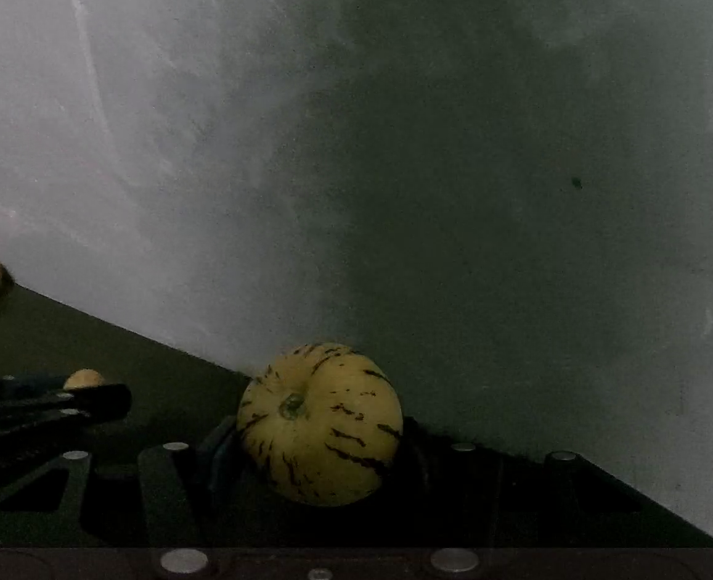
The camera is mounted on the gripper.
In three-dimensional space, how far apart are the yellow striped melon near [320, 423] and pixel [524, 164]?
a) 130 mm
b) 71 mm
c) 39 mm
a)
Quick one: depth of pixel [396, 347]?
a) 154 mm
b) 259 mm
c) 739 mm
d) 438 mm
b)
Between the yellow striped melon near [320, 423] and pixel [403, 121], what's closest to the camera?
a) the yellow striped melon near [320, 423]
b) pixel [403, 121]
a)
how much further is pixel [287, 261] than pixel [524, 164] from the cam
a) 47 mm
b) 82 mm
b)
